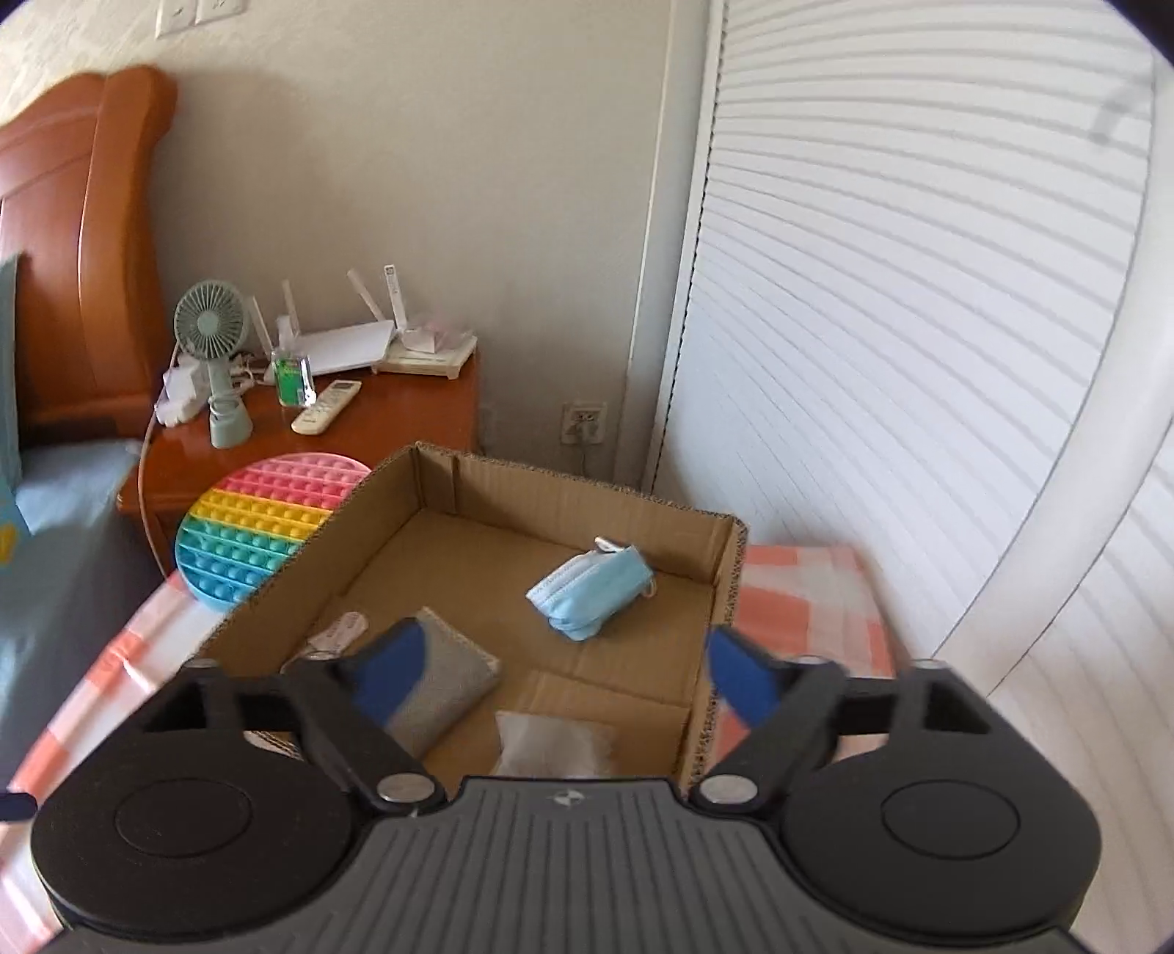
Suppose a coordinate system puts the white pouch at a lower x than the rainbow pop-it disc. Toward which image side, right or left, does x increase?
left
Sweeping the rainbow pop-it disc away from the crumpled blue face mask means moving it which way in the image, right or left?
left
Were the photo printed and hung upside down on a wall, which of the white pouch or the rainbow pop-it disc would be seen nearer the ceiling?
the white pouch
